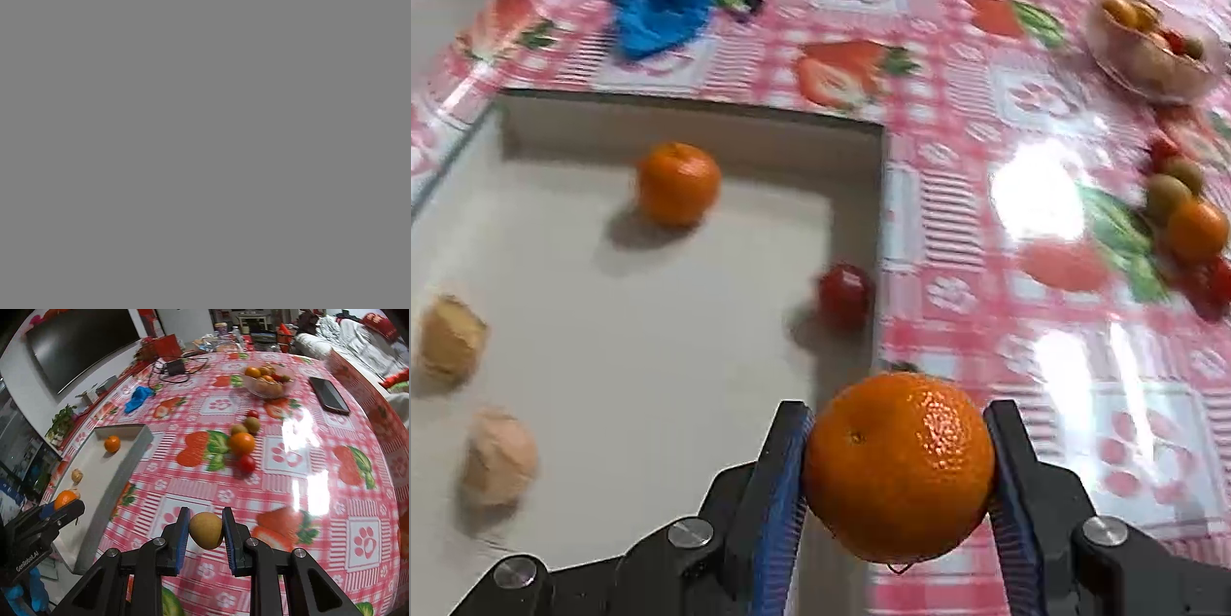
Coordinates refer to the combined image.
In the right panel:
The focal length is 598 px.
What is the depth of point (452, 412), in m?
0.17
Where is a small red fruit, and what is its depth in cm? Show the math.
Pixel: (844, 294)
Opposite edges: (845, 262), (845, 336)
Size in pixels = 336 - 262 = 74 px
Real size ≈ 2.9 cm
Distance from the camera = focal length × real size / size in pixels = 598 × 2.9 / 74 = 23.4 cm
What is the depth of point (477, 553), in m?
0.15
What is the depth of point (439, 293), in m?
0.20
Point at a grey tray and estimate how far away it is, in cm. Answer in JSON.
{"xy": [677, 365], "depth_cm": 20.8}
